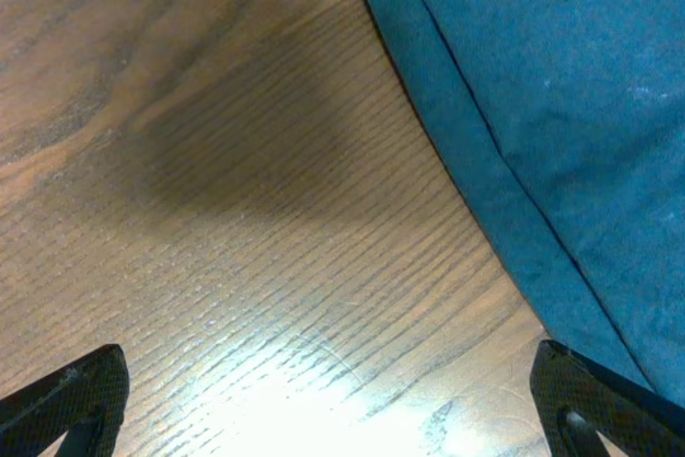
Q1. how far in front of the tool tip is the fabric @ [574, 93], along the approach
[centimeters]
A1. 11.8

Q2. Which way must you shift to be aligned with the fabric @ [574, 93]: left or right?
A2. right

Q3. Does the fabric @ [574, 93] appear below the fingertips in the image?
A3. no

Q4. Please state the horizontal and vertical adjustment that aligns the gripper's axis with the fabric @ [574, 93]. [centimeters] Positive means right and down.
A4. (10.9, -5.0)

